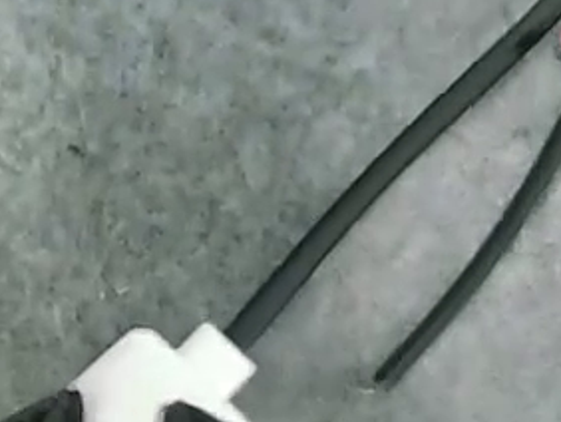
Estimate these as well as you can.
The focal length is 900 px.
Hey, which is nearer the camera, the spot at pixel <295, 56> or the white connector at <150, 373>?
The white connector at <150, 373>
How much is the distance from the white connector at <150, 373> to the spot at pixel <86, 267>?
33 millimetres
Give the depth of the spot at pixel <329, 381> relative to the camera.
160 millimetres
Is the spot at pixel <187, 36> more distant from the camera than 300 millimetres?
No
